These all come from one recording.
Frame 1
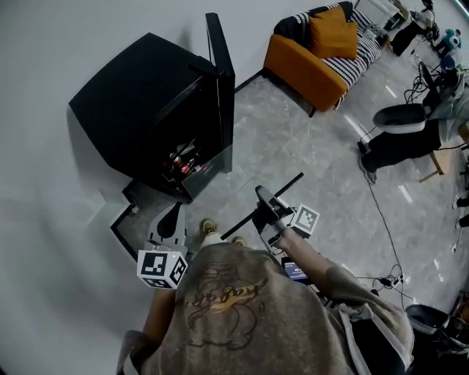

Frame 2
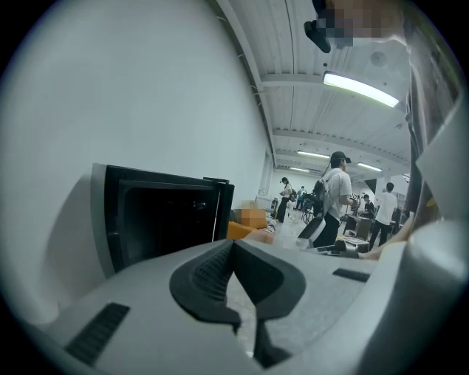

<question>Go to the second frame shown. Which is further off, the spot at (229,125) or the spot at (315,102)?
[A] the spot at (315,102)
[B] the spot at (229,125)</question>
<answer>[A]</answer>
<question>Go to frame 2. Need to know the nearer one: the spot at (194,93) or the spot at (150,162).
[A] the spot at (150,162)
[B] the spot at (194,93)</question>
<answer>[A]</answer>
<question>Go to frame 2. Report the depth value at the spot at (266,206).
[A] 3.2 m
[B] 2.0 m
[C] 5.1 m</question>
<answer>[A]</answer>
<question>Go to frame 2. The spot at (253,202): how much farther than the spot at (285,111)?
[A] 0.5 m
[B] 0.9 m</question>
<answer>[B]</answer>
